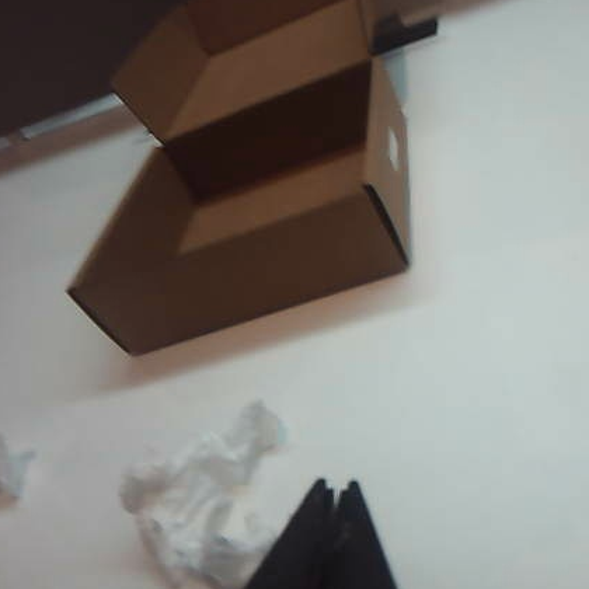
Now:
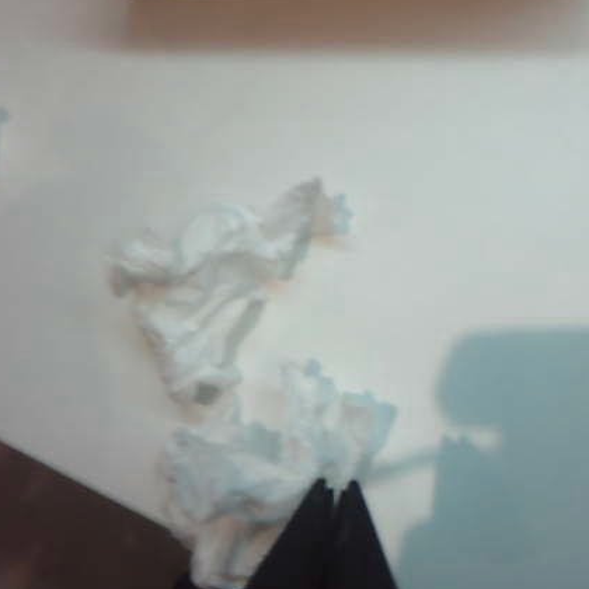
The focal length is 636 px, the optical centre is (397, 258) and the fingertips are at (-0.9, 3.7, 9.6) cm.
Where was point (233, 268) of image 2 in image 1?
[208, 473]
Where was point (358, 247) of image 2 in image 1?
[295, 446]
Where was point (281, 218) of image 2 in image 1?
[238, 430]
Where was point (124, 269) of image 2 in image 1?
[133, 478]
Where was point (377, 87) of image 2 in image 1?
[295, 356]
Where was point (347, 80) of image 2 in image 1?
[276, 358]
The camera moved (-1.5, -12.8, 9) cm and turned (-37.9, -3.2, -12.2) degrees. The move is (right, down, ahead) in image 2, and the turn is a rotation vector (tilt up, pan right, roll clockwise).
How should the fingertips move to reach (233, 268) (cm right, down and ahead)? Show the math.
Match in image 1: (208, 473)
Lens distortion: small
Corrected for the turn = (208, 473) rotated by (37.9, 3.2, 12.2) degrees = (249, -3)
Parallax in y = -3 − 268 = -271 px
Pixels from centre = -3 − 258 = -261 px
Depth = (focal length × move down − pixels from centre × move ahead) / parallax = (636 × (-12.8) − (-261) × 9) / (-271) = (-8140.8 − (-2349)) / (-271) = -5791.8 / (-271) = 21.4 cm
Right of the camera = (x − centre x) × depth / focal length = (233 − 397) × 21.4 / 636 = -5.5 cm
Down from the camera = (y − centre y) × depth / focal length = (268 − 258) × 21.4 / 636 = 0.3 cm
From the fingertips = (right, down, depth) − fingertips = (-5.5, 0.3, 21.4) − (-0.9, 3.7, 9.6) = (-4.6, -3.4, 11.8) cm
If I closed now, would that point be between the fingertips? no
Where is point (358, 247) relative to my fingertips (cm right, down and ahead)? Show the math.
Match in image 1: (295, 446)
Lens distortion: small
Corrected for the turn = (295, 446) rotated by (37.9, 3.2, 12.2) degrees = (338, -12)
Parallax in y = -12 − 247 = -259 px
Pixels from centre = -12 − 258 = -270 px
Depth = (focal length × move down − pixels from centre × move ahead) / parallax = (636 × (-12.8) − (-270) × 9) / (-259) = (-8140.8 − (-2430)) / (-259) = -5710.8 / (-259) = 22.0 cm
Right of the camera = (x − centre x) × depth / focal length = (358 − 397) × 22.0 / 636 = -1.3 cm
Down from the camera = (y − centre y) × depth / focal length = (247 − 258) × 22.0 / 636 = -0.4 cm
From the fingertips = (right, down, depth) − fingertips = (-1.3, -0.4, 22.0) − (-0.9, 3.7, 9.6) = (-0.4, -4.1, 12.4) cm
If I closed now, would that point be between the fingertips? no
